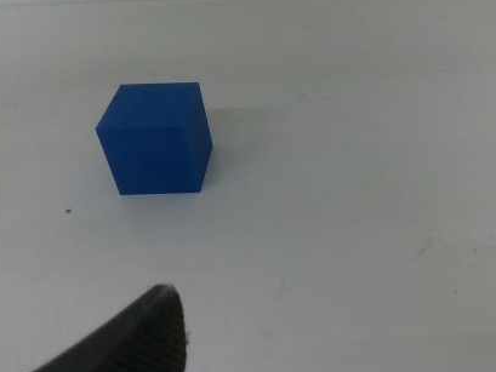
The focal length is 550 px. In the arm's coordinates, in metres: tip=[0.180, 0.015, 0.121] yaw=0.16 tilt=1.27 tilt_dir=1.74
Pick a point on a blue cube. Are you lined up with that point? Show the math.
Blue cube: pixel (153, 131)
Spot straight below the gripper: below the image
Offset right in the image ≈ -0.106 m
Offset up in the image ≈ 0.191 m
Image right, in the arm's axes = (cos(yaw), sin(yaw)) = (cos(0.16), sin(0.16)) = (0.987, 0.159)
Image up, in the arm's axes = (-sin(yaw), cos(yaw)) = (-0.159, 0.987)
Move = offset right · image right + offset up · image up = -0.106 · (0.987, 0.159) + 0.191 · (-0.159, 0.987) = (-0.135, 0.172) m
Target = tip + move = (0.180, 0.015) + (-0.135, 0.172) = (0.045, 0.187) m
Length of the move = √((-0.135)² + 0.172²) = 0.219 m
Lined up (within 0.02 m)? 0.219 ≥ 0.02, so no
